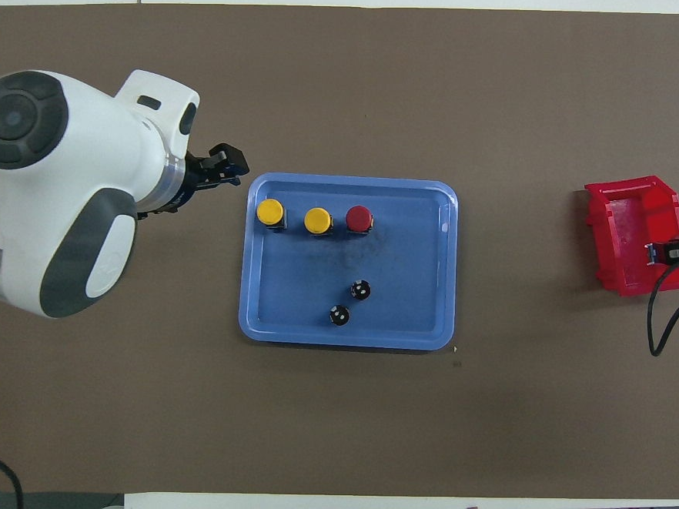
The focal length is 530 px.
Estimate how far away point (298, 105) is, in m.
0.883
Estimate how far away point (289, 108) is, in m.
0.883
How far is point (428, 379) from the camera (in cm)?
83.3
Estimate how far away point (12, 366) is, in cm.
82.9
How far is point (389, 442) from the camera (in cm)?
81.7
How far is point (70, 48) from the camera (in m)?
0.888
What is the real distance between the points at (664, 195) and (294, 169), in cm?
57.6
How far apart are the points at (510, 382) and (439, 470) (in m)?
0.175
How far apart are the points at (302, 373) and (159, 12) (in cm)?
64.8
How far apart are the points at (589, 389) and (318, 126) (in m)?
0.604
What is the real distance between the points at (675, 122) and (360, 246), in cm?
56.4
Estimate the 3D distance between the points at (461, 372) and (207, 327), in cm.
41.1
